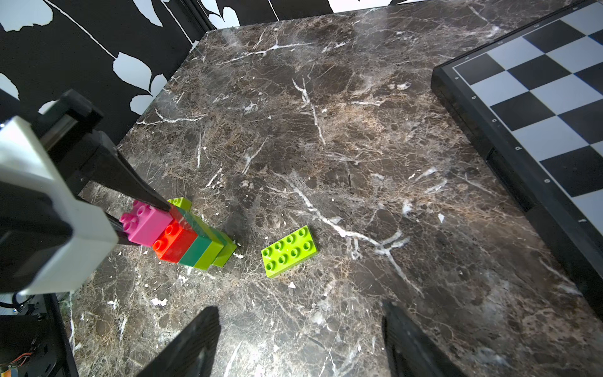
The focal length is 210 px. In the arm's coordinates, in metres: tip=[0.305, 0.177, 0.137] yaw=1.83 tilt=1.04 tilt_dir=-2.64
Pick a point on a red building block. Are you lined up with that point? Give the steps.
Red building block: pixel (170, 246)
Going straight down, the gripper lands at: (350, 321)
Offset right in the picture ≈ -0.141 m
Offset up in the picture ≈ 0.053 m
Picture right, in the arm's axes = (cos(yaw), sin(yaw)) = (cos(1.83), sin(1.83)) = (-0.256, 0.967)
Picture up, in the arm's axes = (-sin(yaw), cos(yaw)) = (-0.967, -0.256)
Move = offset right × picture right + offset up × picture up = -0.141 × (-0.256, 0.967) + 0.053 × (-0.967, -0.256) = (-0.015, -0.150) m
New position = tip + move = (0.305, 0.177) + (-0.015, -0.150) = (0.290, 0.027) m
Length of the move = √((-0.015)² + (-0.150)²) = 0.151 m
Lined up (within 0.02 m)? 0.151 ≥ 0.02, so no
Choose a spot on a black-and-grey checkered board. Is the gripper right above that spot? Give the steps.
Black-and-grey checkered board: pixel (537, 79)
Going straight down, the gripper lands at: (350, 321)
Offset right in the picture ≈ 0.197 m
Offset up in the picture ≈ 0.182 m
Picture right, in the arm's axes = (cos(yaw), sin(yaw)) = (cos(1.83), sin(1.83)) = (-0.256, 0.967)
Picture up, in the arm's axes = (-sin(yaw), cos(yaw)) = (-0.967, -0.256)
Move = offset right × picture right + offset up × picture up = 0.197 × (-0.256, 0.967) + 0.182 × (-0.967, -0.256) = (-0.226, 0.144) m
New position = tip + move = (0.305, 0.177) + (-0.226, 0.144) = (0.079, 0.321) m
Length of the move = √((-0.226)² + 0.144²) = 0.268 m
Lined up (within 0.02 m)? 0.268 ≥ 0.02, so no
